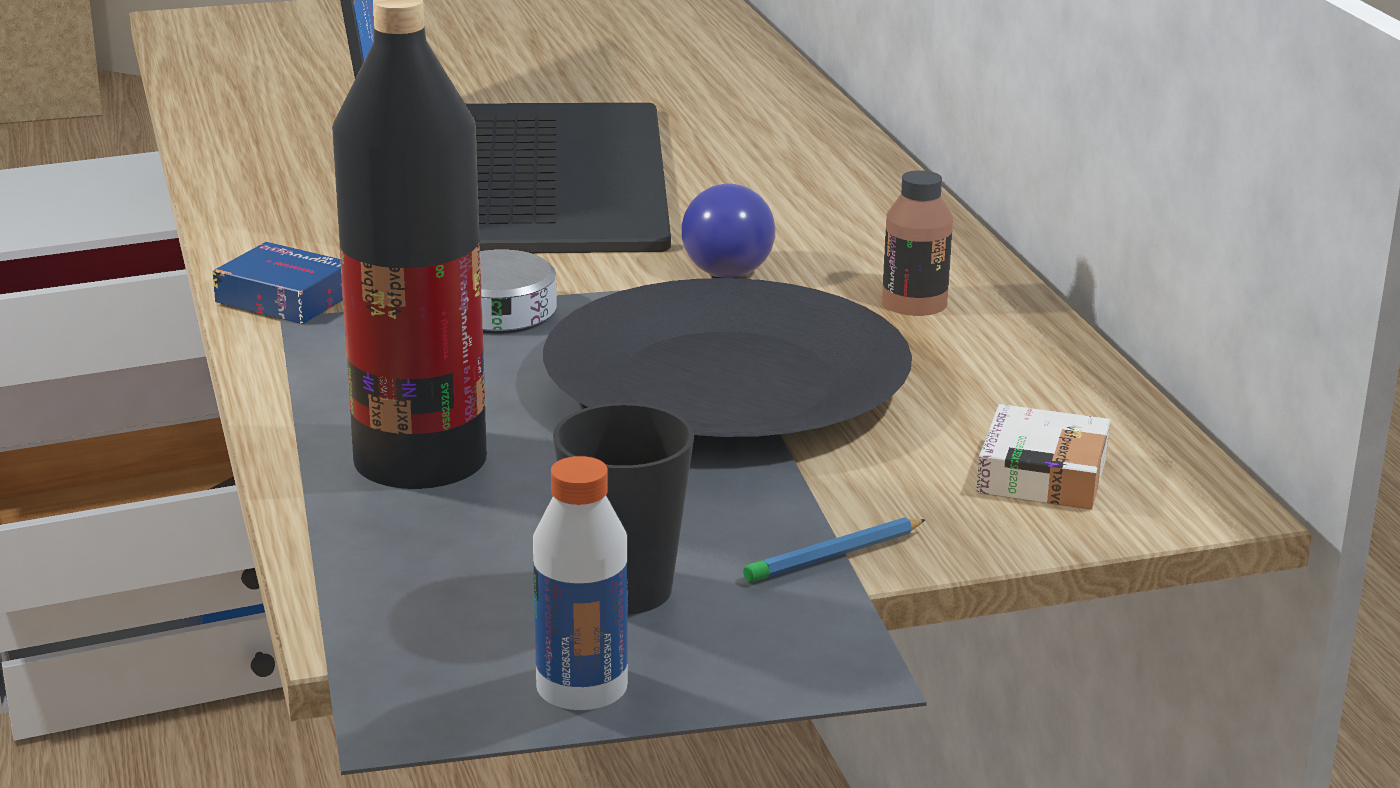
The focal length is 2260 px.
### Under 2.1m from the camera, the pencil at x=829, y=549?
Yes

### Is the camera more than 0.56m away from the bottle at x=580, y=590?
Yes

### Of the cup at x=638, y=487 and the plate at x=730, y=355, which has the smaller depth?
The cup

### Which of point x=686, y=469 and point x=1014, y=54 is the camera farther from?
Point x=1014, y=54

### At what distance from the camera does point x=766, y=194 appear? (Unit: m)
1.9m

